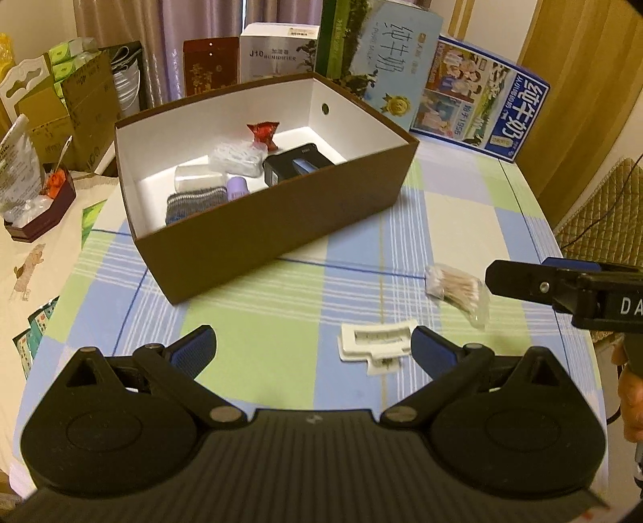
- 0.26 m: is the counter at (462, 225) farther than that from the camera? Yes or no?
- yes
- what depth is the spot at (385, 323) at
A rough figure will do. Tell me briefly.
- Somewhere near 0.33 m.
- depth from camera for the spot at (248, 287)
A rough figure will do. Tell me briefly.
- It's about 0.34 m away.
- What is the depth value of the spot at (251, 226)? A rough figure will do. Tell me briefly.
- The spot at (251, 226) sits about 0.29 m away.
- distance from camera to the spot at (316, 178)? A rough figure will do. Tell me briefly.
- That's 0.29 m.
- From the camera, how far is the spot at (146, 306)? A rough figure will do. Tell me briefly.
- It's about 0.30 m away.
